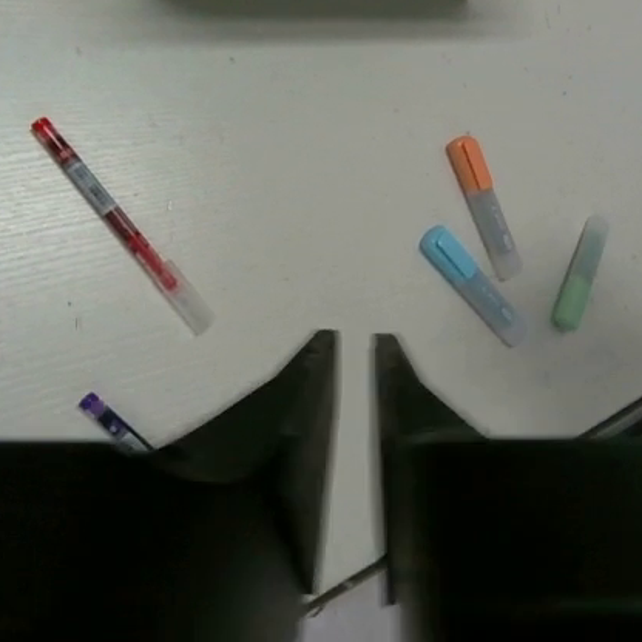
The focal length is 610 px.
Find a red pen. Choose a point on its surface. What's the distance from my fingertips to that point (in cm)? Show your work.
Where the fingertips would meet: pixel (354, 345), depth ≈ 14.9 cm
Red pen: pixel (165, 275), depth ≈ 34.3 cm
Ahead = object depth − fingertip depth = 34.3 − 14.9 = 19.4 cm
Right of the fingertips ≈ -11.4 cm
Down from the fingertips ≈ -1.8 cm
Total distance = √(ahead² + right² + down²) = √(19.4² + (-11.4)² + (-1.8)²) = 22.6 cm
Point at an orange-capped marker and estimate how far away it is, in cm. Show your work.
Pixel: (465, 152)
Edge pixels: (459, 137), (512, 275)
Size in pixels = √((512 − 459)² + (275 − 137)²) = 148 px
Real size ≈ 12.0 cm
Depth = focal length × real size / size in pixels = 610 × 12.0 / 148 = 49.5 cm
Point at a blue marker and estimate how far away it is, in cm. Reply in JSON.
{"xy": [440, 247], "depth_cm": 44.5}
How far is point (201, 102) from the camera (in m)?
0.372
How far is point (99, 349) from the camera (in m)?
0.324
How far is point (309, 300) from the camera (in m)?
0.397
